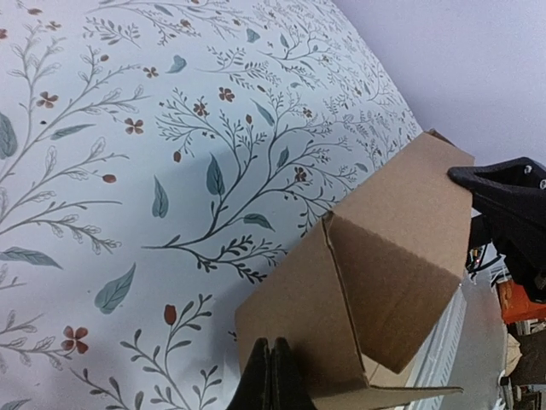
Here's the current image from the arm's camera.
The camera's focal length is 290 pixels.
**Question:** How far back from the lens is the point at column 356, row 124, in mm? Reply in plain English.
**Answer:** That's 377 mm.

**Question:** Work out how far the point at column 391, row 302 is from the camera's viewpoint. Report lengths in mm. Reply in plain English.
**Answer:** Around 84 mm.

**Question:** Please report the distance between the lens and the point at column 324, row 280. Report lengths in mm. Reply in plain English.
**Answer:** Looks like 93 mm.

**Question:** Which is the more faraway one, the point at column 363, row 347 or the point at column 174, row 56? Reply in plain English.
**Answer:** The point at column 174, row 56, it's more distant.

